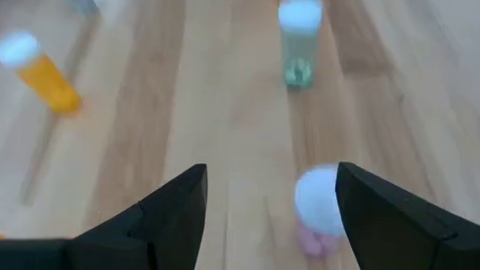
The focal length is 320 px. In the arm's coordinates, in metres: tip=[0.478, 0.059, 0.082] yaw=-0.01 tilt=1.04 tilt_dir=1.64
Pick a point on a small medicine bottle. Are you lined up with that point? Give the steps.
Small medicine bottle: pixel (320, 208)
Spot straight below the gripper: (285, 251)
Error right in the image ≈ 0.016 m
Error up in the image ≈ -0.002 m
Image right, in the arm's axes = (cos(yaw), sin(yaw)) = (cos(-0.01), sin(-0.01)) = (1.000, -0.010)
Image up, in the arm's axes = (-sin(yaw), cos(yaw)) = (0.010, 1.000)
Move = error right × image right + error up × image up = 0.016 × (1.000, -0.010) + (-0.002) × (0.010, 1.000) = (0.016, -0.002) m
Target = tip + move = (0.478, 0.059) + (0.016, -0.002) = (0.494, 0.057) m
Length of the move = √(0.016² + (-0.002)²) = 0.016 m
Lined up (within 0.02 m)? 0.016 < 0.02, so yes
